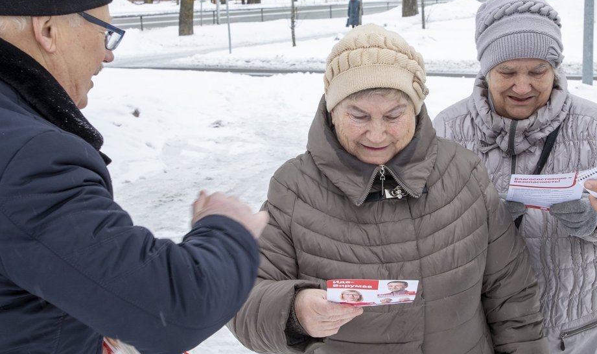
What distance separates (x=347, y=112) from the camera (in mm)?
2345

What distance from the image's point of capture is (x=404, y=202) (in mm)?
2256

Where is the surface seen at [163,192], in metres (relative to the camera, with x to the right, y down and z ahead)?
(-1.63, 0.19, 8.01)

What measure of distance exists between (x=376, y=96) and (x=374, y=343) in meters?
0.83

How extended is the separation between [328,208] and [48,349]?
102cm

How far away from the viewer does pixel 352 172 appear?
7.44 ft

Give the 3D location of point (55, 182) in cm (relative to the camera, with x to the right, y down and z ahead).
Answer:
(-49, 1, 134)

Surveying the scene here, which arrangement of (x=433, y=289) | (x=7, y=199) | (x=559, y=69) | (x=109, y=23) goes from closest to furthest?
(x=7, y=199), (x=109, y=23), (x=433, y=289), (x=559, y=69)

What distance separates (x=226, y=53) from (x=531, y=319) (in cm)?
2173

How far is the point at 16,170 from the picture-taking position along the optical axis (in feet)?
4.37

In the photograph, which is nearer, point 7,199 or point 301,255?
point 7,199

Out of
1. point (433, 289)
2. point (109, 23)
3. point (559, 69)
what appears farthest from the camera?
point (559, 69)

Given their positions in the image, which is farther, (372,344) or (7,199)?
(372,344)

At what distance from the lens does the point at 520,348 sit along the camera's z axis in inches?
93.8

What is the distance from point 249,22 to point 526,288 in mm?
34658

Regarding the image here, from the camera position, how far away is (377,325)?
2.20 meters

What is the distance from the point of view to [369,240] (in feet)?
7.23

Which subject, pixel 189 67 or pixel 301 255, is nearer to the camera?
pixel 301 255

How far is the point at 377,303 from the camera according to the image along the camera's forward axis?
192 centimetres

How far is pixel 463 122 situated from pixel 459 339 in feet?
3.52

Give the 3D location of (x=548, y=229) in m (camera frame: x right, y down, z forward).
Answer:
(1.01, 0.21, 2.69)

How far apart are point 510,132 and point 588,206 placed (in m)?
0.47

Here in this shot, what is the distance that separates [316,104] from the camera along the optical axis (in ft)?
41.8
